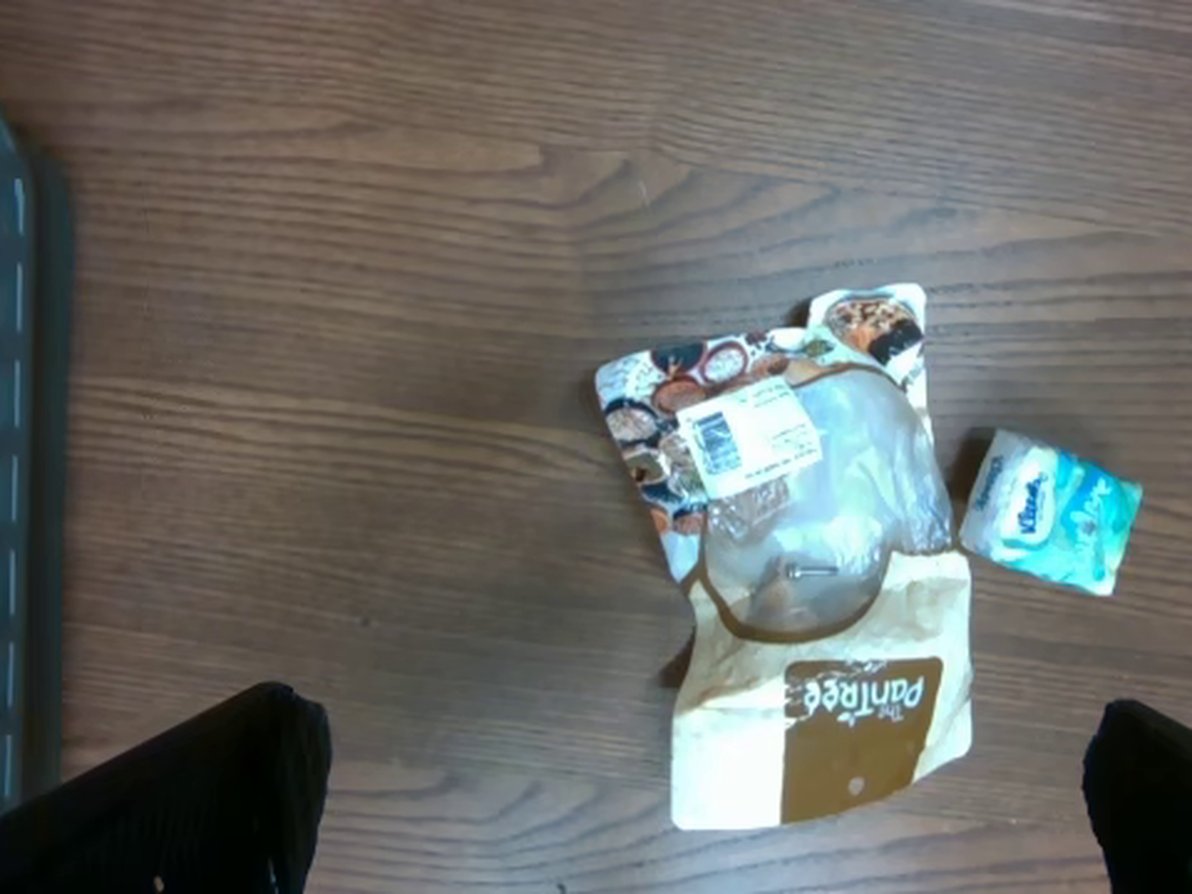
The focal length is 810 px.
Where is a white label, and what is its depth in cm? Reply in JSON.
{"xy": [751, 433], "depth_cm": 31.7}
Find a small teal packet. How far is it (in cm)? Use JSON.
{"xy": [1049, 522], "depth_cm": 33.2}
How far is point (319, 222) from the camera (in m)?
0.352
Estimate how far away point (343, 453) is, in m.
0.359
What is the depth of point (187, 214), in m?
0.350
